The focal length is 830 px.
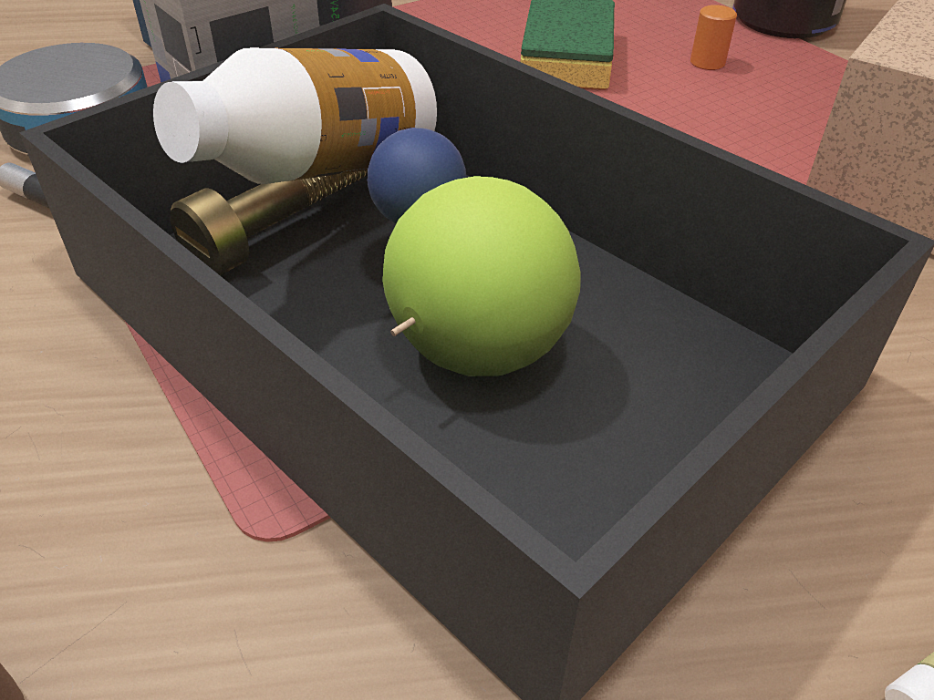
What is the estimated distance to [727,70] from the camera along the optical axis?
56.2 centimetres

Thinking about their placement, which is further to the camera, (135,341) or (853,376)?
(135,341)

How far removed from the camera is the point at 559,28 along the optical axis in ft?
1.797

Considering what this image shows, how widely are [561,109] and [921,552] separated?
23.6 cm

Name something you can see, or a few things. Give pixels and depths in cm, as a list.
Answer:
- ball (410, 169): 33.9 cm
- bolt (243, 216): 38.5 cm

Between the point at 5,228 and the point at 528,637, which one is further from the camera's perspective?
the point at 5,228

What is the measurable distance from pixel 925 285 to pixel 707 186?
0.137 metres

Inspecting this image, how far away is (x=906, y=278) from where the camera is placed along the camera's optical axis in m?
0.290

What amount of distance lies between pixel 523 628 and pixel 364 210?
0.265 metres

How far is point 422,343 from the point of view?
0.317 m

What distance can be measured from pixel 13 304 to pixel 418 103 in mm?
209

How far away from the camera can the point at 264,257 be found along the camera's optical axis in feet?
1.322

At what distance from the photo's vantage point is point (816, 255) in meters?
0.326

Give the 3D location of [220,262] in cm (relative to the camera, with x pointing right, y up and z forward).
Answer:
(-11.1, 4.0, 37.3)

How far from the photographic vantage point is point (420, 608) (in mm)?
275

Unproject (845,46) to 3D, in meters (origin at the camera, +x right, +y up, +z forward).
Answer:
(0.272, 0.218, 0.597)

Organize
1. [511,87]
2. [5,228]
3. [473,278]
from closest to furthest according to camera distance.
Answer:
[473,278] < [511,87] < [5,228]

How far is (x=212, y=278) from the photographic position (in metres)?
0.277
